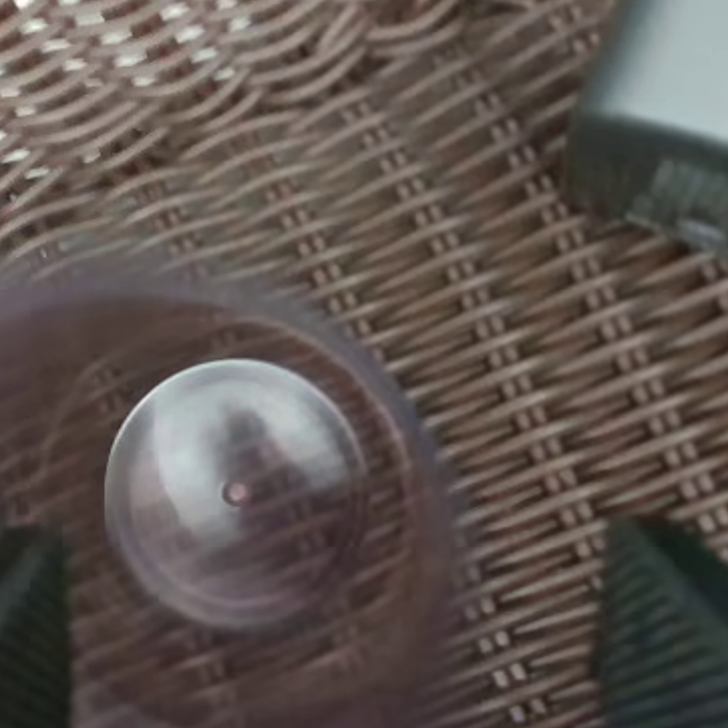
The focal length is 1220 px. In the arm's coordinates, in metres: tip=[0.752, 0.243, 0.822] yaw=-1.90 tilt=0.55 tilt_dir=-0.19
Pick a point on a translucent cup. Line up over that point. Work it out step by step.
Translucent cup: at (228, 479)
Going straight down, the gripper lands at: (363, 513)
Error right in the image: about -0.023 m
Error up in the image: about 0.007 m
Image right, in the arm's axes = (cos(yaw), sin(yaw)) = (cos(-1.90), sin(-1.90)) = (-0.323, -0.946)
Image up, in the arm's axes = (-sin(yaw), cos(yaw)) = (0.946, -0.323)
Move = error right * image right + error up * image up = -0.023 * (-0.323, -0.946) + 0.007 * (0.946, -0.323) = (0.014, 0.019) m
Target = tip + move = (0.752, 0.243) + (0.014, 0.019) = (0.766, 0.262) m
Distance to move = sqrt(0.014^2 + 0.019^2) = 0.024 m
Already lined up (within 0.02 m)? 0.024 >= 0.02, so no
